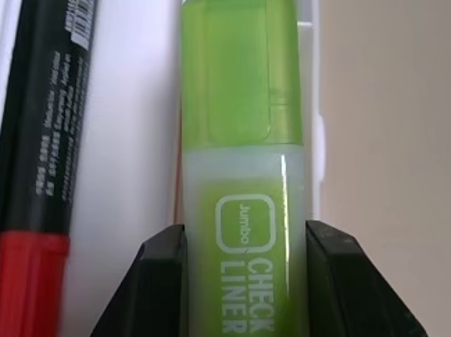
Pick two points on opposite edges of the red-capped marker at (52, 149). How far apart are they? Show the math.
Real size ≈ 1.6 cm
Edge pixels: (17, 145), (78, 153)
Size in pixels = √((78 - 17)² + (153 - 145)²) = 62 px
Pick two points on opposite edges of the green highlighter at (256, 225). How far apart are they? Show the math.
Real size ≈ 2.3 cm
Edge pixels: (187, 227), (303, 225)
Size in pixels = √((303 - 187)² + (227 - 225)²) = 116 px
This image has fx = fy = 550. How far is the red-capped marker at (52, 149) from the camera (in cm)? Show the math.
Depth = focal length · real size / size in pixels = 550 · 1.6 / 62 = 14.2 cm
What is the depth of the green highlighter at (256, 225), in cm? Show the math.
Depth = focal length · real size / size in pixels = 550 · 2.3 / 116 = 10.9 cm
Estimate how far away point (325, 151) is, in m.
0.160
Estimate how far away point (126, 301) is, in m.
0.091
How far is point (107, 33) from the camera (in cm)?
16.6
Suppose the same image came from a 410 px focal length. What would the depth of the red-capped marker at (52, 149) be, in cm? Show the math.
Depth = focal length · real size / size in pixels = 410 · 1.6 / 62 = 10.6 cm
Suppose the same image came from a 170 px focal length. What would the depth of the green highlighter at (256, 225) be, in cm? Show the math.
Depth = focal length · real size / size in pixels = 170 · 2.3 / 116 = 3.4 cm
